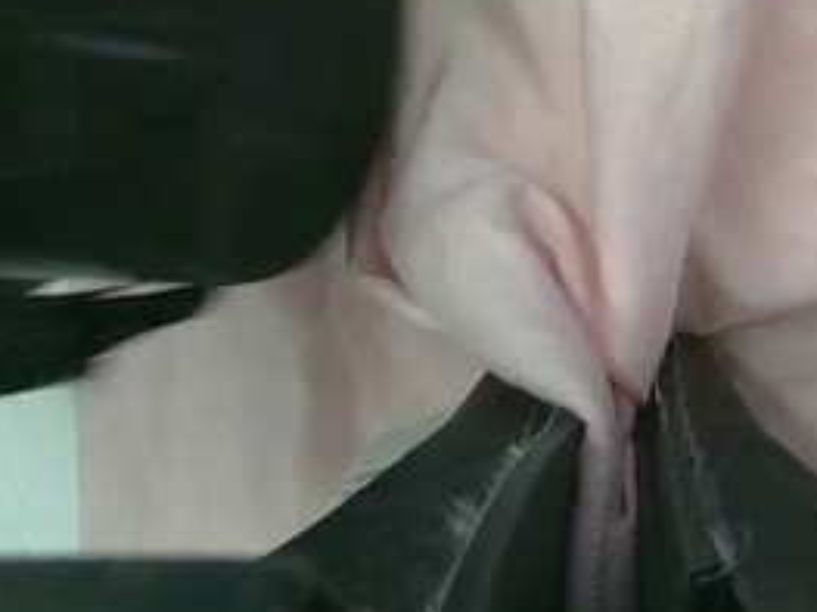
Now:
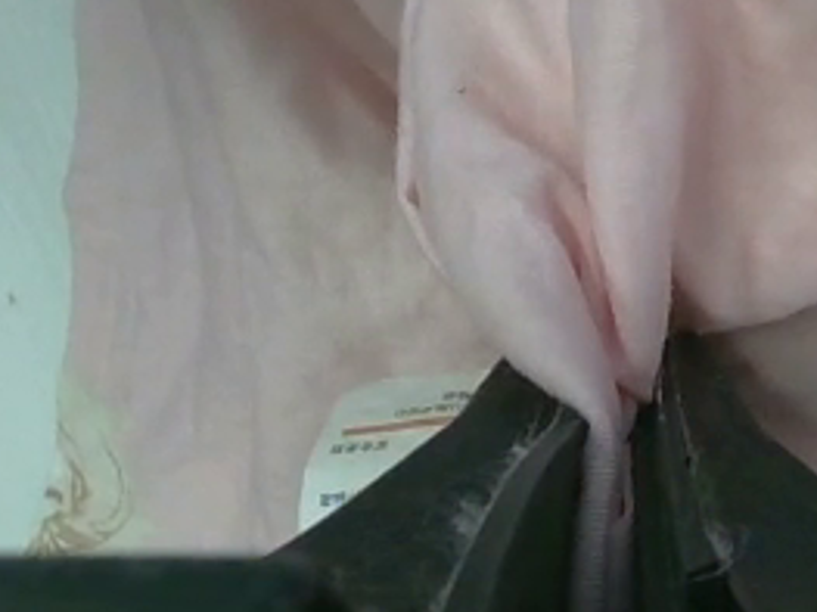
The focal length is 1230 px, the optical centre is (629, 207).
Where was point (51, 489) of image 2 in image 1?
out of view
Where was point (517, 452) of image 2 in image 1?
on the gripper
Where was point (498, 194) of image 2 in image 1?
moved
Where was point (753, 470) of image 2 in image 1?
on the gripper
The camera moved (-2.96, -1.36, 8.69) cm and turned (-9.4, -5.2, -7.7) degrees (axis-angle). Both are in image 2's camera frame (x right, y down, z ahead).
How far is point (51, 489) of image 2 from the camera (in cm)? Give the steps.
In image 1: out of view, so can't triangulate
Depth by eye ≈ 31.5 cm
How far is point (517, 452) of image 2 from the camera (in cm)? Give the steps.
In image 1: it moves with the camera, so can't triangulate
Depth by eye ≈ 10.0 cm
